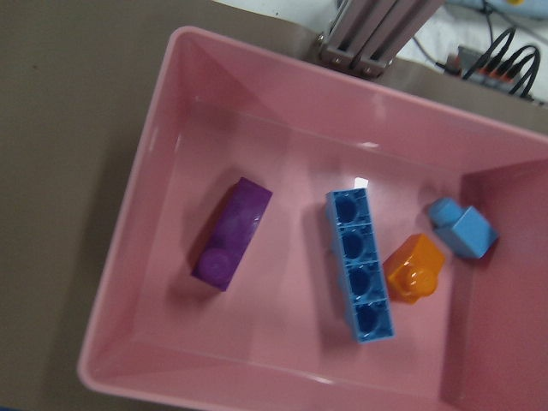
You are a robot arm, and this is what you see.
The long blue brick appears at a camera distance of 33.8 cm.
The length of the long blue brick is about 12.9 cm.
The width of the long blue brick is 3.4 cm.
